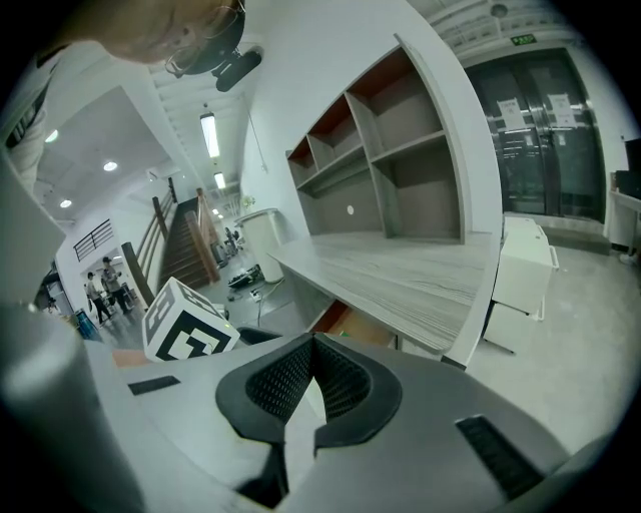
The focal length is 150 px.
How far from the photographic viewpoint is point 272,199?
71.32 inches

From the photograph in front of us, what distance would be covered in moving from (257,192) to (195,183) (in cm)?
243.6

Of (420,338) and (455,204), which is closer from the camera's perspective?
(420,338)

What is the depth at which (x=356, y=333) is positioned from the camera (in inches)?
13.30

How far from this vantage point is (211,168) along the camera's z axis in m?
2.951

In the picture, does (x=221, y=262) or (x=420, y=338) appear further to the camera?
(x=221, y=262)

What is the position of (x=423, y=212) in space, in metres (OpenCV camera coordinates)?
(0.370, -0.159, 0.469)

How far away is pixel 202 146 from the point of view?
206.8 cm

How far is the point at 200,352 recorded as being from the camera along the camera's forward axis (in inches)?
4.03

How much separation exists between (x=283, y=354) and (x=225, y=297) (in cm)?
186.9

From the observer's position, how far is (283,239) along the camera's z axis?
204.1 cm

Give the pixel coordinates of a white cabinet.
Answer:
(521, 272)

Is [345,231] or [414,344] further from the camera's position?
[345,231]

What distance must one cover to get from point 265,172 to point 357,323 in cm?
193.9

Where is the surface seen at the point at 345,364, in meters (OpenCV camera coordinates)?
(0.014, 0.060, 0.073)

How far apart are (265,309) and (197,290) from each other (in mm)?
1929

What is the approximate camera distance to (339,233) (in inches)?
33.39

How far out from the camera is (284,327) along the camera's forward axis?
908 millimetres
